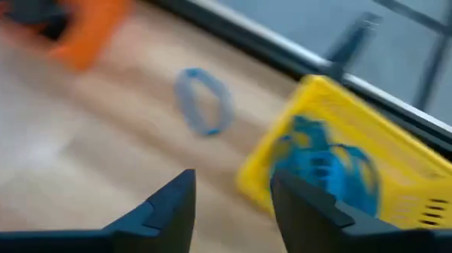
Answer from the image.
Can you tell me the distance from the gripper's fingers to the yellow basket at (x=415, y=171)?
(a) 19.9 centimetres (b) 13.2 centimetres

a

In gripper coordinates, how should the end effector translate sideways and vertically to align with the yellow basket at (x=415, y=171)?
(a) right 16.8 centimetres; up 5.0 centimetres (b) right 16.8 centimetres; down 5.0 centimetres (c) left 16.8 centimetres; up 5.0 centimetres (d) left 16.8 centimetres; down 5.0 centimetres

b

